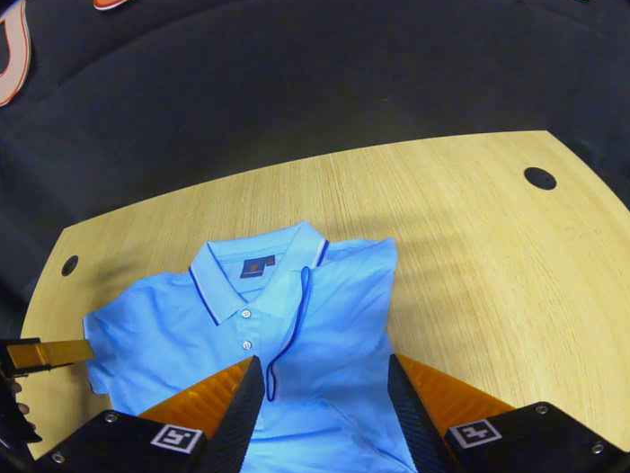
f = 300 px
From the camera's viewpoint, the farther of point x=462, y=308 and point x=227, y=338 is point x=227, y=338.
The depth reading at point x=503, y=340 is 196 millimetres.
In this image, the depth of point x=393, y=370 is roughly 130 millimetres.
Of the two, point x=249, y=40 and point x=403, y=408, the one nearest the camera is point x=403, y=408.
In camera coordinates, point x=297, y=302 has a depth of 271 millimetres.
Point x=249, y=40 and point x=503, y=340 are 430 millimetres apart.
